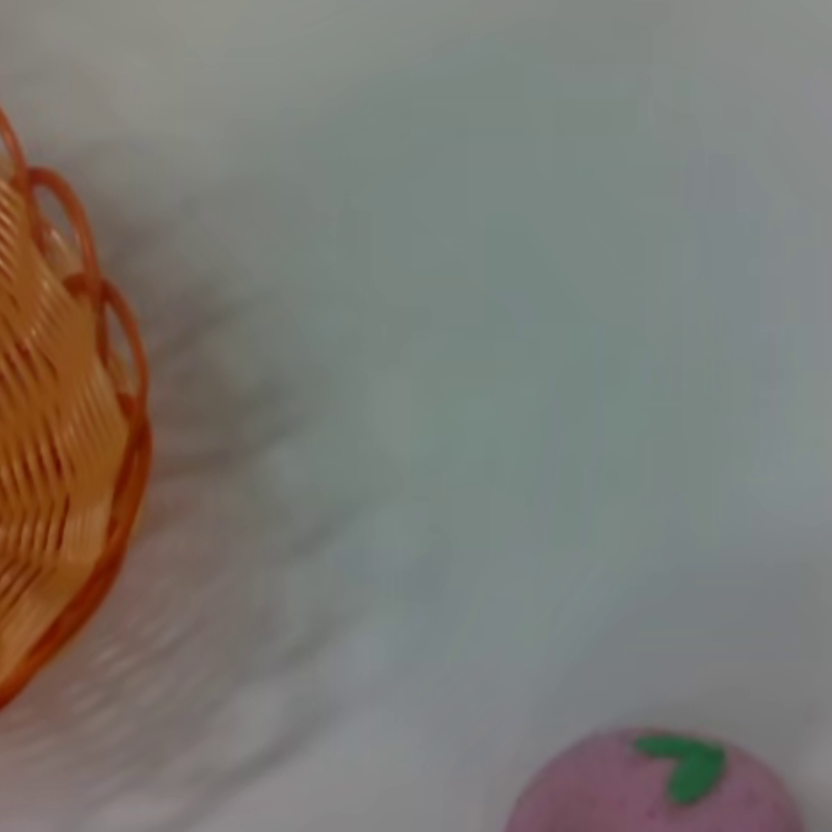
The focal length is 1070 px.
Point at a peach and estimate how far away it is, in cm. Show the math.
Location: (659, 795)
Edge pixels: (531, 780), (779, 780)
Span in pixels = 779 - 531 = 248 px
Real span ≈ 4.8 cm
Distance from the camera = focal length * real span / span in pixels = 1070 * 4.8 / 248 = 20.7 cm
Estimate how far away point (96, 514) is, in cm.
21.3
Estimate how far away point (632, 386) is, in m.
0.247
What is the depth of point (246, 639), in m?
0.228
